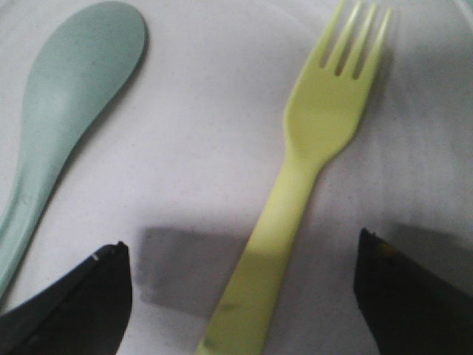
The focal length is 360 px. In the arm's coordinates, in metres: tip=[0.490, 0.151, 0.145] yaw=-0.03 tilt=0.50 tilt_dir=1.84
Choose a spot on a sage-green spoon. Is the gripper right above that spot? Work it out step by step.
Sage-green spoon: at (86, 61)
Where the gripper would land: (247, 265)
Offset right in the image ≈ -0.052 m
Offset up in the image ≈ 0.071 m
Image right, in the arm's axes = (cos(yaw), sin(yaw)) = (cos(-0.03), sin(-0.03)) = (1.000, -0.030)
Image up, in the arm's axes = (-sin(yaw), cos(yaw)) = (0.030, 1.000)
Move = offset right · image right + offset up · image up = -0.052 · (1.000, -0.030) + 0.071 · (0.030, 1.000) = (-0.050, 0.073) m
Target = tip + move = (0.490, 0.151) + (-0.050, 0.073) = (0.440, 0.224) m
Length of the move = √((-0.050)² + 0.073²) = 0.088 m
Lined up (within 0.02 m)? 0.088 ≥ 0.02, so no
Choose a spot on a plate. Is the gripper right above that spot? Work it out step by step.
Plate: at (171, 177)
Where the gripper would land: (247, 265)
Offset right in the image ≈ -0.028 m
Offset up in the image ≈ 0.032 m
Image right, in the arm's axes = (cos(yaw), sin(yaw)) = (cos(-0.03), sin(-0.03)) = (1.000, -0.030)
Image up, in the arm's axes = (-sin(yaw), cos(yaw)) = (0.030, 1.000)
Move = offset right · image right + offset up · image up = -0.028 · (1.000, -0.030) + 0.032 · (0.030, 1.000) = (-0.027, 0.033) m
Target = tip + move = (0.490, 0.151) + (-0.027, 0.033) = (0.463, 0.184) m
Length of the move = √((-0.027)² + 0.033²) = 0.043 m
Lined up (within 0.02 m)? 0.043 ≥ 0.02, so no
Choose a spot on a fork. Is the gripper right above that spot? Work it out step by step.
Fork: at (330, 92)
Where the gripper would land: (247, 265)
Offset right in the image ≈ 0.031 m
Offset up in the image ≈ 0.058 m
Image right, in the arm's axes = (cos(yaw), sin(yaw)) = (cos(-0.03), sin(-0.03)) = (1.000, -0.030)
Image up, in the arm's axes = (-sin(yaw), cos(yaw)) = (0.030, 1.000)
Move = offset right · image right + offset up · image up = 0.031 · (1.000, -0.030) + 0.058 · (0.030, 1.000) = (0.033, 0.057) m
Target = tip + move = (0.490, 0.151) + (0.033, 0.057) = (0.523, 0.208) m
Length of the move = √(0.033² + 0.057²) = 0.066 m
Lined up (within 0.02 m)? 0.066 ≥ 0.02, so no
